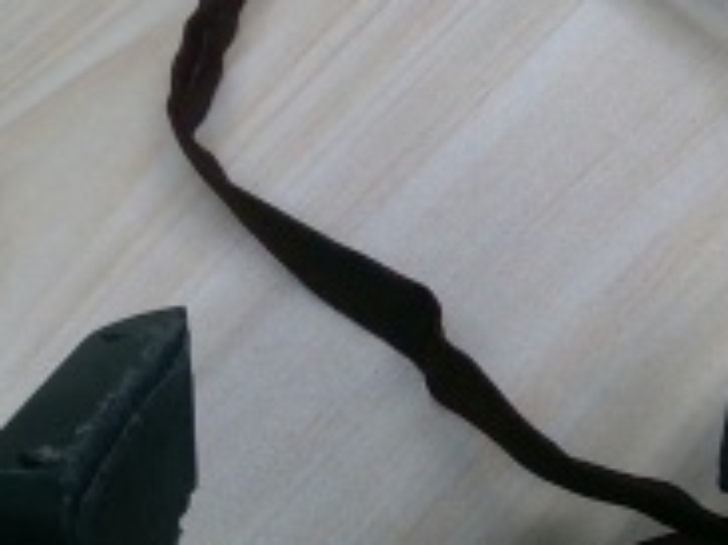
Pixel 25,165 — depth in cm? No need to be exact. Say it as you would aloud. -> eighteen centimetres
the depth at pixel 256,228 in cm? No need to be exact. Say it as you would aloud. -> sixteen centimetres
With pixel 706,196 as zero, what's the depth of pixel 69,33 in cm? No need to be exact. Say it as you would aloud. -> four centimetres
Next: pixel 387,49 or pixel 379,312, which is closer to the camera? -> pixel 379,312
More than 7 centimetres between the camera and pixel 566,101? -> yes
